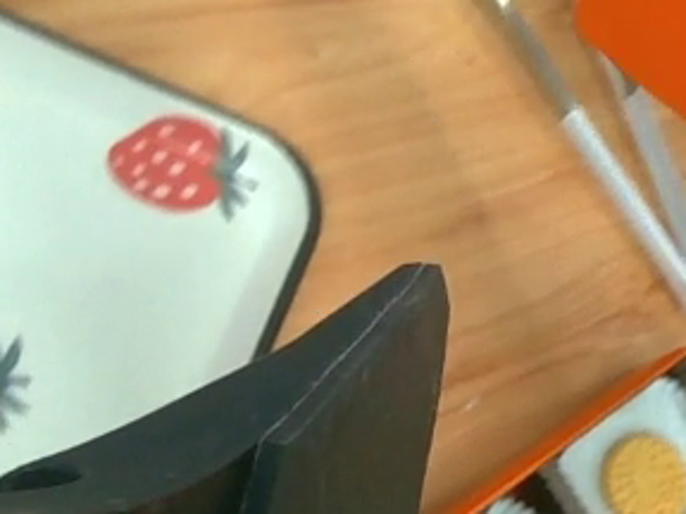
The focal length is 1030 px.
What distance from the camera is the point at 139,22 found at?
0.540 meters

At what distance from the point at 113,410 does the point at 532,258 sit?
0.712 feet

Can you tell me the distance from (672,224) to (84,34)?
0.324 m

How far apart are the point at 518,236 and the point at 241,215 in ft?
0.476

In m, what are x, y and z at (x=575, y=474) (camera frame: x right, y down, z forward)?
(0.115, 0.109, 0.510)

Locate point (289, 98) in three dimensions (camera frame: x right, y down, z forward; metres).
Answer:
(-0.025, -0.081, 0.547)

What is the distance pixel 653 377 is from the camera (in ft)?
1.592

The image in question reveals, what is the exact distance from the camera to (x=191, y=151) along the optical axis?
20.44 inches

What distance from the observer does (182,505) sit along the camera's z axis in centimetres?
7.2

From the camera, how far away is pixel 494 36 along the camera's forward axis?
0.596 meters

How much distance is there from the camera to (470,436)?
0.514 meters

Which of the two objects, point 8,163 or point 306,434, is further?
point 8,163

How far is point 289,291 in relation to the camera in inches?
19.61

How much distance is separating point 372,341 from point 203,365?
381mm

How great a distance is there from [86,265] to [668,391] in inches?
11.26

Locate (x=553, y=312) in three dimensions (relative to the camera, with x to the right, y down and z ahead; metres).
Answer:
(0.112, 0.031, 0.548)

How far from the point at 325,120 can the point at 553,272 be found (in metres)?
0.146

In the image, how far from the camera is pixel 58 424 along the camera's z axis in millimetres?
470

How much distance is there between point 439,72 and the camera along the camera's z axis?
0.577 metres
